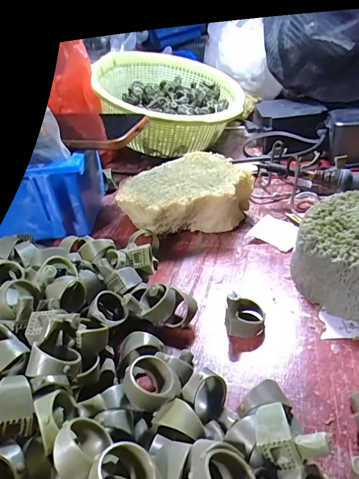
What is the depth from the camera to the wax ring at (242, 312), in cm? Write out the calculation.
Edge pixels: (234, 292), (234, 337)
Actual span across the line of sight: about 2.9 cm
Span in the image = 337 - 292 = 45 px
Focal length: about 370 px
Depth = focal length * actual span / span in the image = 370 * 2.9 / 45 = 23.8 cm
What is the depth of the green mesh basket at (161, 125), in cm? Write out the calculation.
Edge pixels: (90, 80), (244, 107)
Actual span across the line of sight: about 20.9 cm
Span in the image = sqrt((244 - 90)^2 + (107 - 80)^2) = 156 px
Depth = focal length * actual span / span in the image = 370 * 20.9 / 156 = 49.6 cm
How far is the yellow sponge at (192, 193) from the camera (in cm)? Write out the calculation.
Edge pixels: (115, 196), (252, 191)
Actual span across the line of sight: about 13.4 cm
Span in the image = sqrt((252 - 115)^2 + (196 - 191)^2) = 137 px
Depth = focal length * actual span / span in the image = 370 * 13.4 / 137 = 36.2 cm
